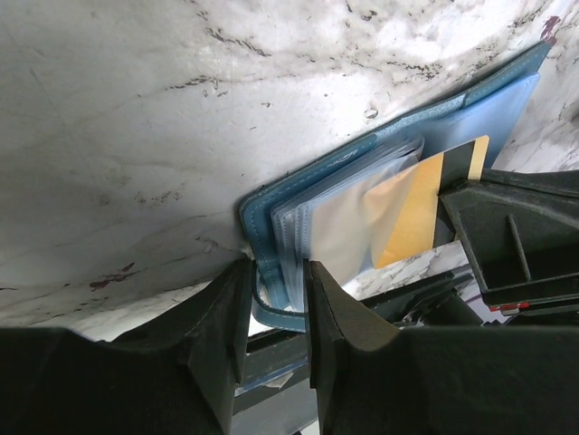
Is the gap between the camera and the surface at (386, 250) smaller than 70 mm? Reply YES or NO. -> NO
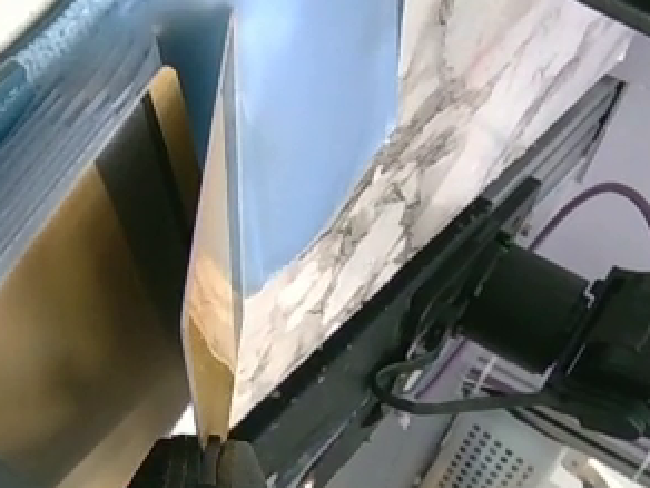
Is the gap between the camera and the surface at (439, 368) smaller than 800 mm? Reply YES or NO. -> YES
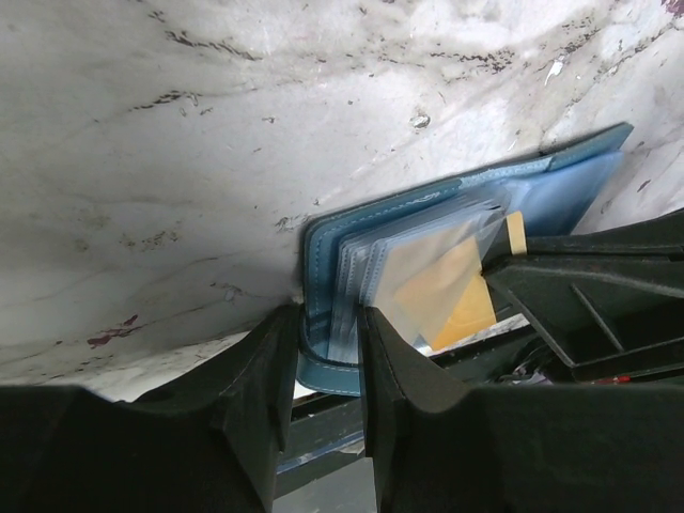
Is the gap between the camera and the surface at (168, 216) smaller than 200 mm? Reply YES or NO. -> YES
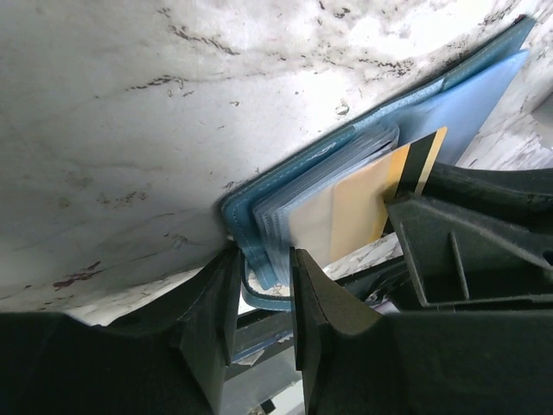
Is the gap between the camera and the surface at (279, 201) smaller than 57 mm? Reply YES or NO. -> NO
